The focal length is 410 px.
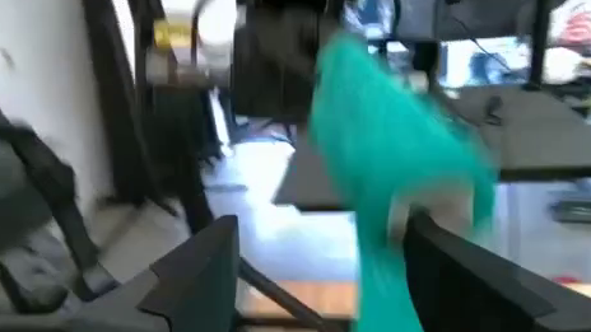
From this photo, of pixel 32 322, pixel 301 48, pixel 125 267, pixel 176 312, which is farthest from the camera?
pixel 125 267

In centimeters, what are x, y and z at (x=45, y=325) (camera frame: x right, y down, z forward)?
(-2.1, 1.3, 3.4)

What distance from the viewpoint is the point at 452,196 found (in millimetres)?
105

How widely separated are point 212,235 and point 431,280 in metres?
0.05

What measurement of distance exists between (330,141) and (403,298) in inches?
1.98

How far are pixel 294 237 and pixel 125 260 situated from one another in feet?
3.13

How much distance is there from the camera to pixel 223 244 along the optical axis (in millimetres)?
86

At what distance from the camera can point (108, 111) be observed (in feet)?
9.20

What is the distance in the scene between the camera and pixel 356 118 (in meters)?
0.12

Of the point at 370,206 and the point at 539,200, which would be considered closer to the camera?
the point at 370,206

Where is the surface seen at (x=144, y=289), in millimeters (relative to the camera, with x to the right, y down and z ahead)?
(-24, 20, 65)

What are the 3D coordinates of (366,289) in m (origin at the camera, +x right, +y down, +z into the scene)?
(0.021, 0.036, 0.121)

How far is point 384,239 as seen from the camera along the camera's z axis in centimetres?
11.2

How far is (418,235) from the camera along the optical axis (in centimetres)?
9.4

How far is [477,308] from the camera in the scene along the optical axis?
2.83 inches

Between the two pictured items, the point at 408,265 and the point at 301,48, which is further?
the point at 301,48

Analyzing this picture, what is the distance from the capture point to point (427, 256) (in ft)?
0.29

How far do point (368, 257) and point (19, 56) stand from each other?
283.0 centimetres

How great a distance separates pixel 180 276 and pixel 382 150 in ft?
0.21

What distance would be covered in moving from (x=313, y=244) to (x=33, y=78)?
76.42 inches

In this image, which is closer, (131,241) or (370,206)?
(370,206)

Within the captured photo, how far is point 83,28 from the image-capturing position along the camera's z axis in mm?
2728

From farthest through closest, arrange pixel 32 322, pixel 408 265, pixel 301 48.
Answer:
pixel 301 48 > pixel 408 265 > pixel 32 322
